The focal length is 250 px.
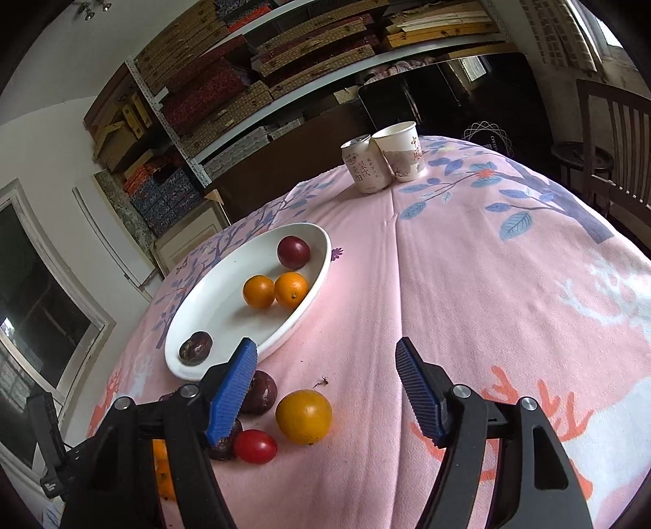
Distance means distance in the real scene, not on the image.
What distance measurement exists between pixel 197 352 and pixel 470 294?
27.6 centimetres

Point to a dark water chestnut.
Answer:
(195, 348)

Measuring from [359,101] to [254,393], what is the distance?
1.198 meters

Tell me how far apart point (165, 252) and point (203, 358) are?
4.683 ft

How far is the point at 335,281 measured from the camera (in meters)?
0.266

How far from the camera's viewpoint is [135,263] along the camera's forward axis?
49.95 inches

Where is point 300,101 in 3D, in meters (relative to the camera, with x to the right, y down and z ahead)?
(-0.144, -0.927, 1.085)

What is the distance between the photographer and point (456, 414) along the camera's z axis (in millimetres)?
63

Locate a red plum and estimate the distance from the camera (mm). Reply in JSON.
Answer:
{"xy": [293, 252], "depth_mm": 295}

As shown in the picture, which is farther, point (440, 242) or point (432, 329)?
point (440, 242)

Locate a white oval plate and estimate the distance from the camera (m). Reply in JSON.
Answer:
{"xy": [212, 297], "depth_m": 0.366}

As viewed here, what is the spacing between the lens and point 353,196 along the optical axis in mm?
420

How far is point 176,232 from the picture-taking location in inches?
50.83

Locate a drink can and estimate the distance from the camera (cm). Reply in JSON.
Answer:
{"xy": [365, 165], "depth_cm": 36.4}

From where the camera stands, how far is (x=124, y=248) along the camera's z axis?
1202 millimetres

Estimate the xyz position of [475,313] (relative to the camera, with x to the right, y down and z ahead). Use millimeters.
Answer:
(104, 26, 153)

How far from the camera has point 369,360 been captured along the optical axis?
17.5cm

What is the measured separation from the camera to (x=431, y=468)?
0.319 feet

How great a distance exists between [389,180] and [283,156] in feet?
2.954

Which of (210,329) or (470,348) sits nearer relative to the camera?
(470,348)

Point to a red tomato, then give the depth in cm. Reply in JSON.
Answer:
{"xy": [255, 447], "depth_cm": 13.7}

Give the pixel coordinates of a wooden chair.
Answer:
[614,134]

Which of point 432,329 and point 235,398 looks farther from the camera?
point 432,329
